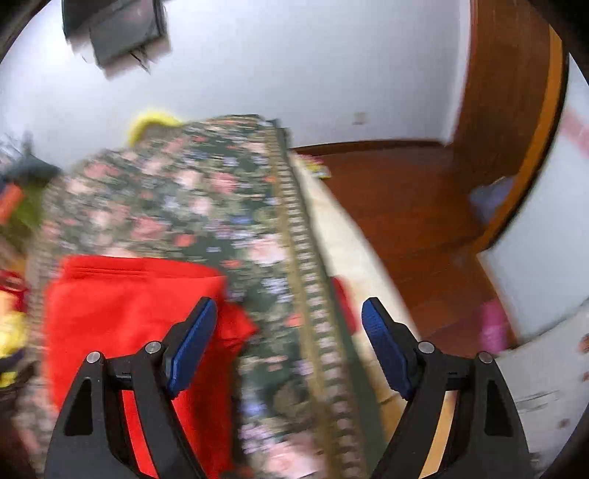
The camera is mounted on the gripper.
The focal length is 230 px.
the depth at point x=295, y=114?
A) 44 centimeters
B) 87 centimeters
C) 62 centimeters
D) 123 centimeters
D) 123 centimeters
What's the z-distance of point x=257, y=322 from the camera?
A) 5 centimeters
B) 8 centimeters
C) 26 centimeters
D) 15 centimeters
C) 26 centimeters
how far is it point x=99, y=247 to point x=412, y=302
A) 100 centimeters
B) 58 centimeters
A) 100 centimeters
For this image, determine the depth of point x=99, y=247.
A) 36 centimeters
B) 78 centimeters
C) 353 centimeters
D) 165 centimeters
A) 36 centimeters
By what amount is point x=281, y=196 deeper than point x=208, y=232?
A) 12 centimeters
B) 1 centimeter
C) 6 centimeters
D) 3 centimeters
C) 6 centimeters
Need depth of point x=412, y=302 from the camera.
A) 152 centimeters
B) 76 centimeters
B) 76 centimeters
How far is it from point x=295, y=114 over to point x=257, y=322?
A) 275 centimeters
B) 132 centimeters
B) 132 centimeters
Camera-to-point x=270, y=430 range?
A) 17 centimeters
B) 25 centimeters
A) 17 centimeters
